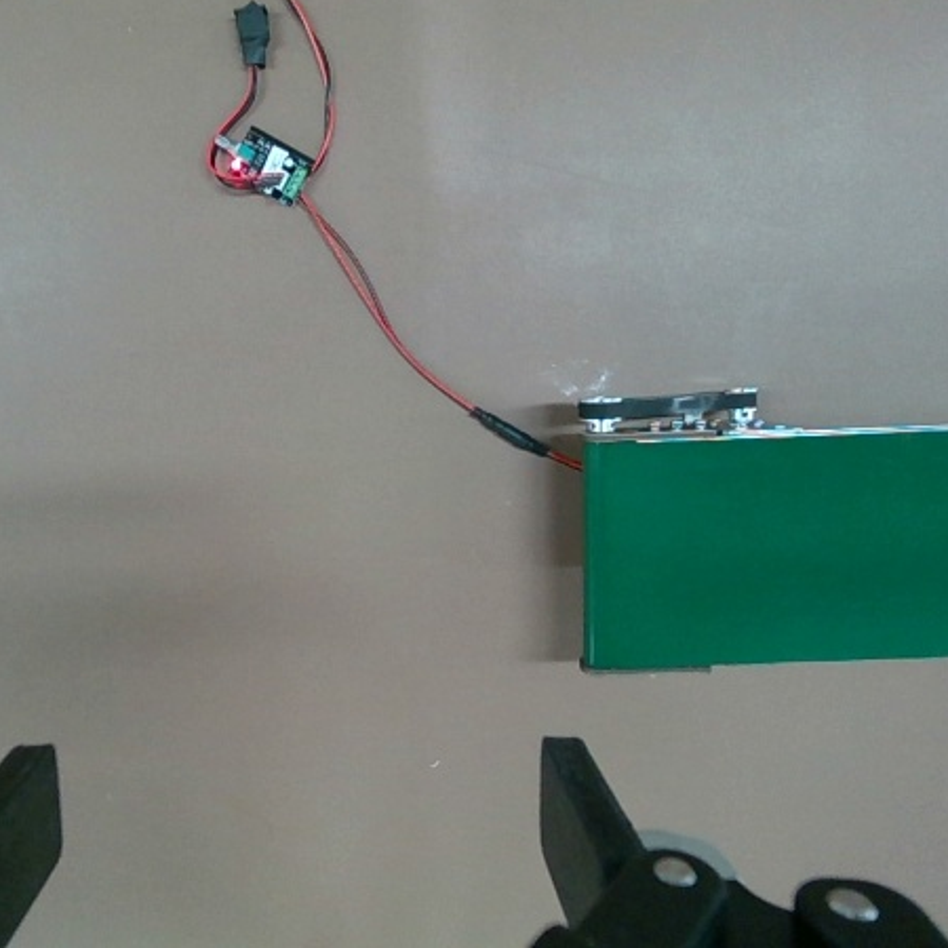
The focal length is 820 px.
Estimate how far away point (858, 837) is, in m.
0.61
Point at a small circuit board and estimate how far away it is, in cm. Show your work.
Position in the image: (281, 167)
Endpoints: (236, 147), (302, 184)
Size in pixels = √((302 − 236)² + (184 − 147)²) = 76 px
Physical size ≈ 5.1 cm
Depth = focal length × physical size ÷ size in pixels = 820 × 5.1 ÷ 76 = 55.0 cm
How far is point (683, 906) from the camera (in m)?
0.10
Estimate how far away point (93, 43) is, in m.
0.55
